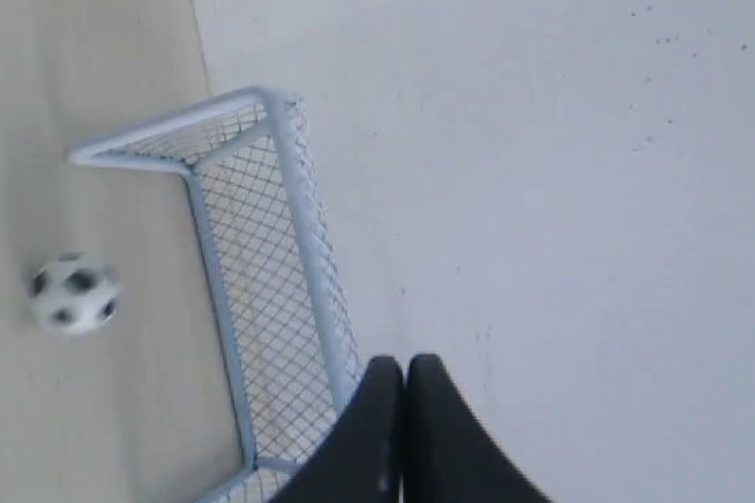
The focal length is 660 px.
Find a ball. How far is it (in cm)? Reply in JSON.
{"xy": [73, 290], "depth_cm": 31.2}
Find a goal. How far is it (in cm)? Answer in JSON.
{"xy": [235, 146], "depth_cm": 37.1}
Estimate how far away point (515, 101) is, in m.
0.368
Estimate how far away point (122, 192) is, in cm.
36.0
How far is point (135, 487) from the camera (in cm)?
32.5
